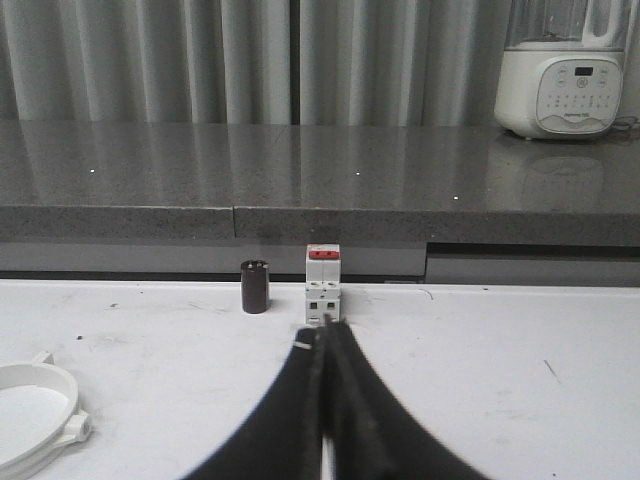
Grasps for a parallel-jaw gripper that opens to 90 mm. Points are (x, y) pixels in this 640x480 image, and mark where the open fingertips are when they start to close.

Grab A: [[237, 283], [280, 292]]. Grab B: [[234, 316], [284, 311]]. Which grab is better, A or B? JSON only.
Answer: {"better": "A", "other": "misses"}

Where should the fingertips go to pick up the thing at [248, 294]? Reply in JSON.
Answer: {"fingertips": [[232, 292], [278, 289]]}

